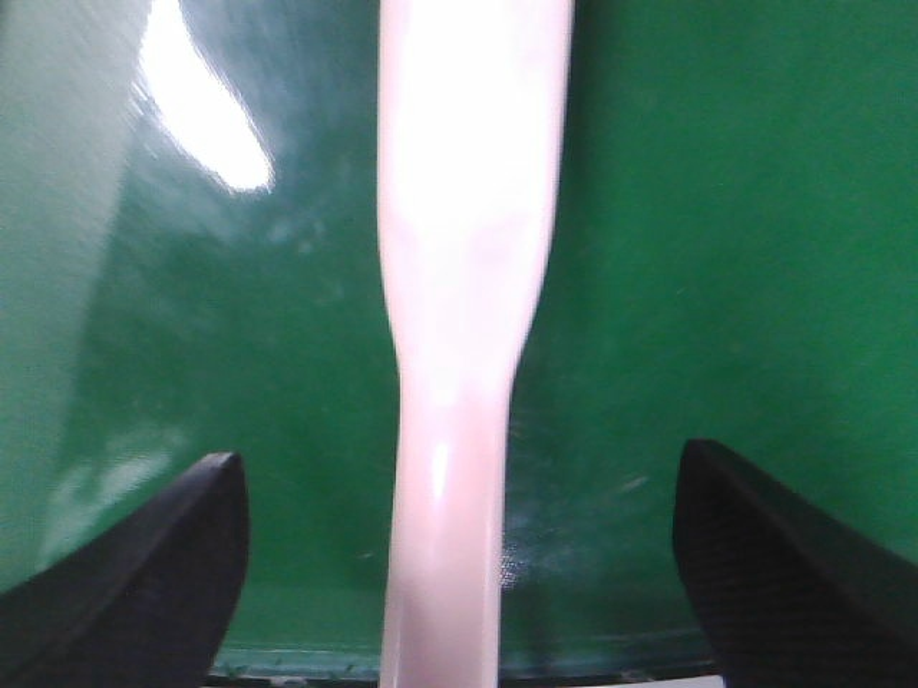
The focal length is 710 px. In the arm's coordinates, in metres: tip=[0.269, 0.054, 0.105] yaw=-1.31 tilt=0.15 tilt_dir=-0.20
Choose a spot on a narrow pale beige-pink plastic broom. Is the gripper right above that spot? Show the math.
Narrow pale beige-pink plastic broom: pixel (474, 70)
Going straight down, the gripper lands at: (450, 424)
Gap right in the image ≈ 0.004 m
Gap up in the image ≈ 0.073 m
Image right, in the arm's axes = (cos(yaw), sin(yaw)) = (cos(-1.31), sin(-1.31)) = (0.258, -0.966)
Image up, in the arm's axes = (-sin(yaw), cos(yaw)) = (0.966, 0.258)
Move = gap right × image right + gap up × image up = 0.004 × (0.258, -0.966) + 0.073 × (0.966, 0.258) = (0.072, 0.015) m
New position = tip + move = (0.269, 0.054) + (0.072, 0.015) = (0.341, 0.069) m
Distance to move = √(0.072² + 0.015²) = 0.074 m
Lined up (within 0.02 m)? 0.074 ≥ 0.02, so no
